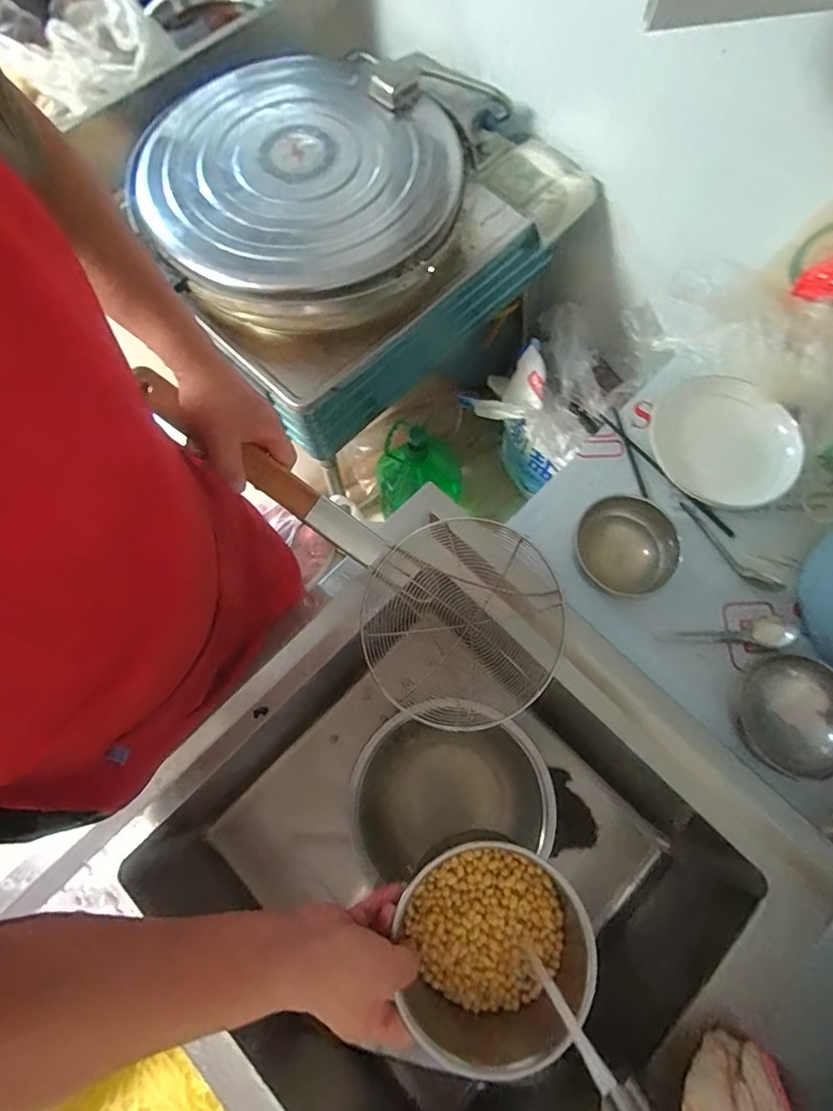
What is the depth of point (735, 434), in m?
0.721
